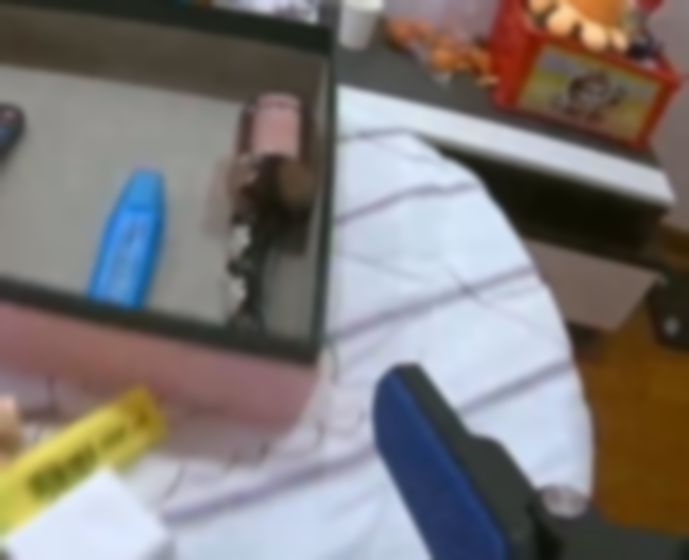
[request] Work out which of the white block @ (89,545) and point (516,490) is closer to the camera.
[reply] point (516,490)
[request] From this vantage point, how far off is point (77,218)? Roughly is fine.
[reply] 302 mm
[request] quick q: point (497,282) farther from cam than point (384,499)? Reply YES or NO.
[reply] YES
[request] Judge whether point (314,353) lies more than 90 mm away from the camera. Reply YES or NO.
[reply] YES
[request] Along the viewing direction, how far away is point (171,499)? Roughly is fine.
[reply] 232 mm
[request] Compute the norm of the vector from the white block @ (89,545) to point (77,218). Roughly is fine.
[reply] 170 mm
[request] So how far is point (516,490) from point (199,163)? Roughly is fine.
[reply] 296 mm
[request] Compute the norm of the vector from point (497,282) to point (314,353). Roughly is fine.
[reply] 151 mm
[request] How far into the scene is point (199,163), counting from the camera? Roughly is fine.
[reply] 349 mm
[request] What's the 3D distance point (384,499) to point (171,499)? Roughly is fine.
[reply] 84 mm
